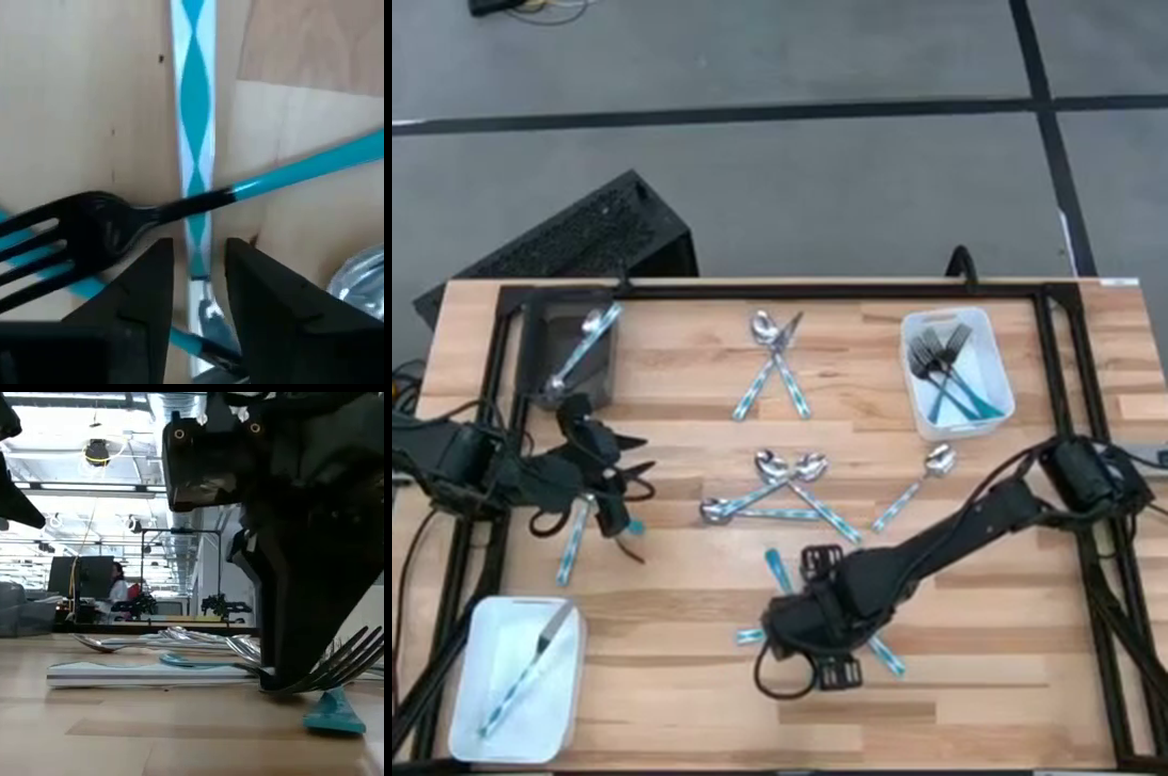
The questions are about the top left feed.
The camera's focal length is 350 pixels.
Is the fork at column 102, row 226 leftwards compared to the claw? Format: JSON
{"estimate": true}
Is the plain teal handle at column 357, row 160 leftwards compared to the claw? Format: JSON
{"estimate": false}
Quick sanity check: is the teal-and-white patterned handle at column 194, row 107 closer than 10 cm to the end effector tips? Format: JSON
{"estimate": true}
